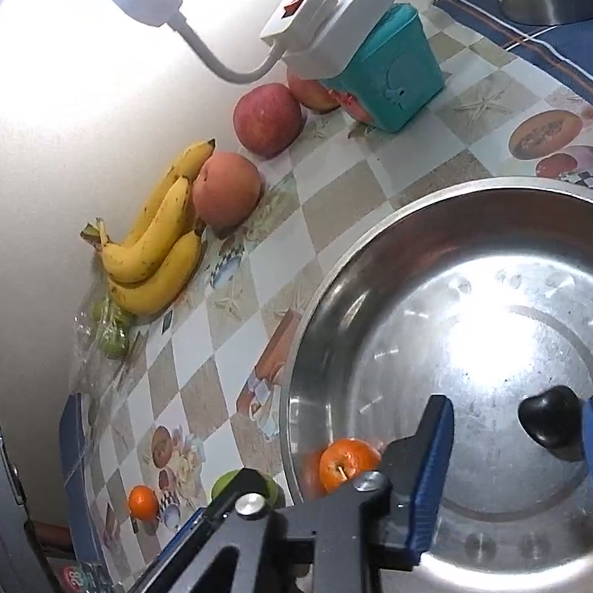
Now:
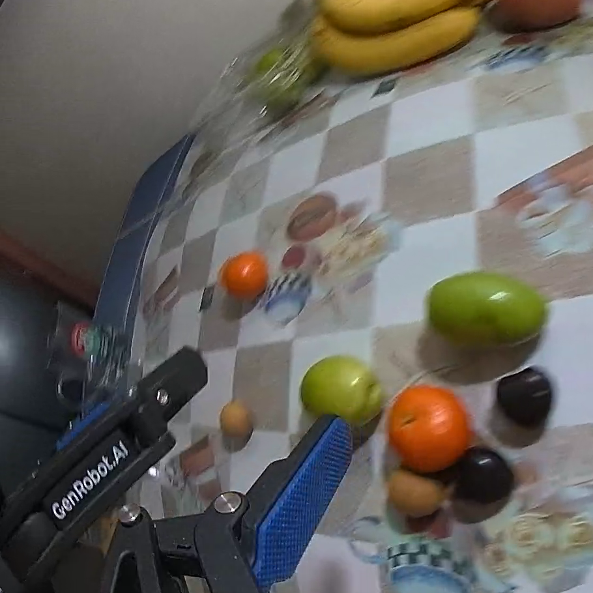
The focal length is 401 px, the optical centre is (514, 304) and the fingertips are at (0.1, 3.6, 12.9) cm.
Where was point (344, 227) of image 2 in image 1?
[177, 450]
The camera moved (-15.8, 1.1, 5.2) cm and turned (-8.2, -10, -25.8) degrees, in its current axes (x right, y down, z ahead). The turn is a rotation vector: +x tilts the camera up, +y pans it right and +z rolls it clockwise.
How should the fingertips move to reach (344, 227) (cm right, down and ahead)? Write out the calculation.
Match in image 1: (177, 450)
Lens distortion: too large to triangulate
Depth ~ 24.9 cm
Right of the camera ~ -11.5 cm
Down from the camera ~ -5.2 cm
Offset = (right, down, depth) - fingertips = (-11.5, -5.2, 24.9) - (0.1, 3.6, 12.9) = (-11.6, -8.8, 12.0) cm
If I closed now, would that point be between the fingertips? no
